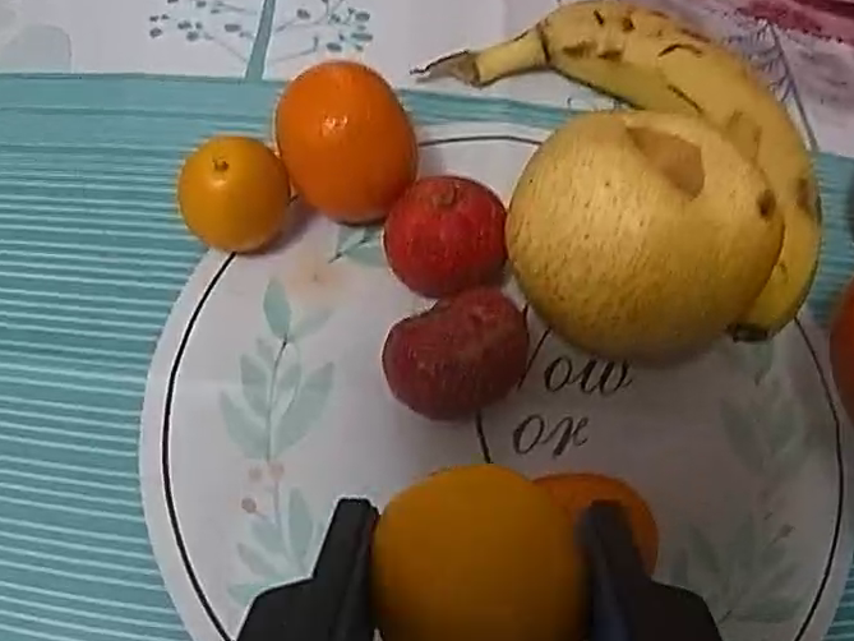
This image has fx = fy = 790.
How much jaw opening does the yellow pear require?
Somewhere near 6.5 centimetres.

